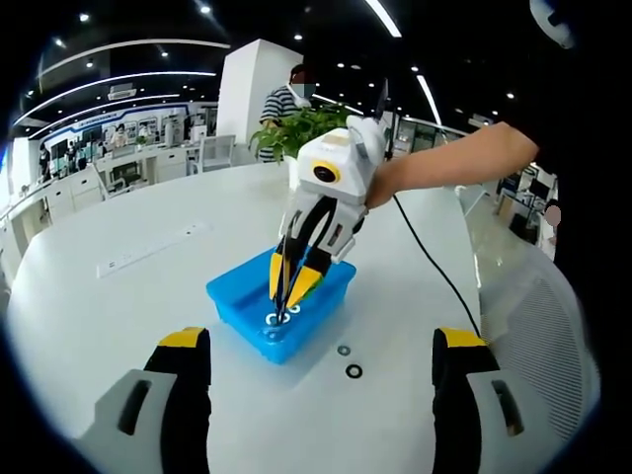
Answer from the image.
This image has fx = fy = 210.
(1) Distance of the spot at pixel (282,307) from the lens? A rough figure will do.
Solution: 206 mm
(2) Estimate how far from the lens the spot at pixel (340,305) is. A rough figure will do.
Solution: 290 mm
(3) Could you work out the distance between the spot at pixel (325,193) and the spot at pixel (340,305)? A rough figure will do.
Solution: 163 mm
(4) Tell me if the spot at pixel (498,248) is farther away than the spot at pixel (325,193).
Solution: Yes
